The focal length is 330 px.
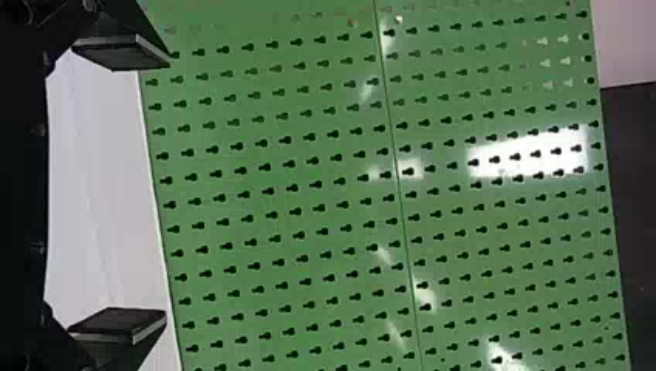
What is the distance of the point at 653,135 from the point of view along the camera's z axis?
2.783ft

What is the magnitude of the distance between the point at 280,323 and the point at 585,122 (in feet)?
2.666

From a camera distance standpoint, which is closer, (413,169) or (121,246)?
(121,246)

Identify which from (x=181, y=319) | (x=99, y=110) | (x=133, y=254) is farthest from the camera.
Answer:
(x=181, y=319)

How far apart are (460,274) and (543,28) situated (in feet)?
1.906

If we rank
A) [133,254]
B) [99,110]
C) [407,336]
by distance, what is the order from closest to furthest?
[99,110] < [133,254] < [407,336]

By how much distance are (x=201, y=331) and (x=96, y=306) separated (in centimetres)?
27.8

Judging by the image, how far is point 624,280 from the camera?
0.840 m

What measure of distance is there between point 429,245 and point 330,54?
457mm

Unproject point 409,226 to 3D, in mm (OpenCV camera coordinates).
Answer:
(177, 83, 718)

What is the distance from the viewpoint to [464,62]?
72.5cm

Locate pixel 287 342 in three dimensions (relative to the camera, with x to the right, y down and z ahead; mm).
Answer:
(-84, 325, 698)

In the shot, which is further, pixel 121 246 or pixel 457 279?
pixel 457 279

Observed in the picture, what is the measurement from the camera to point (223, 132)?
0.678 metres

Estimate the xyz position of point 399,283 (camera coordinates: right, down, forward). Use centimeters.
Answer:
(15.7, 20.7, 71.9)

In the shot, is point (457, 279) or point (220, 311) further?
point (457, 279)

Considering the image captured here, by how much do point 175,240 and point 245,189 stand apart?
173mm

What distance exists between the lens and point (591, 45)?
752 millimetres

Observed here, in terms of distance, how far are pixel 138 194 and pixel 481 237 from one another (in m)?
0.702

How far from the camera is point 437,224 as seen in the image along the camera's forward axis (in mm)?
724

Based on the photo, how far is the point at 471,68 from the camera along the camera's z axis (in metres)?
0.727

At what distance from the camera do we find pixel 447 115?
72.3 centimetres

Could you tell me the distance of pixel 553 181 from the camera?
2.454 ft
